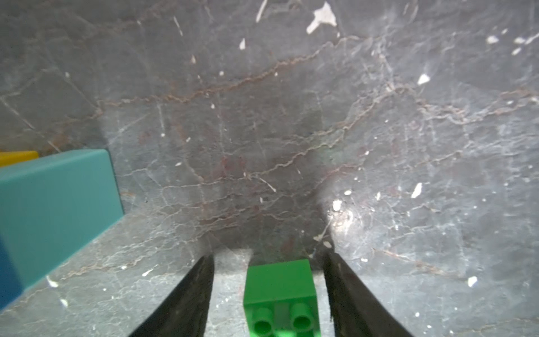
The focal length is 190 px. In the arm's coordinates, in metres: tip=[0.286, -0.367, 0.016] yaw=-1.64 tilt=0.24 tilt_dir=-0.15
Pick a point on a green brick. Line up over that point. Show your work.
Green brick: pixel (280, 287)
Spot straight below the gripper: (269, 267)
Offset right in the picture ≈ 0.004 m
Offset up in the picture ≈ 0.002 m
Picture right, in the arm's axes = (cos(yaw), sin(yaw)) = (cos(-1.64), sin(-1.64)) = (-0.069, -0.998)
Picture up, in the arm's axes = (-sin(yaw), cos(yaw)) = (0.998, -0.069)
Move = offset right · picture right + offset up · picture up = 0.004 · (-0.069, -0.998) + 0.002 · (0.998, -0.069) = (0.002, -0.004) m
Goal = tip + move = (0.286, -0.367) + (0.002, -0.004) = (0.288, -0.371) m
Length of the move = √(0.002² + (-0.004)²) = 0.004 m
Lined up already (within 0.02 m)? 0.004 < 0.02, so yes
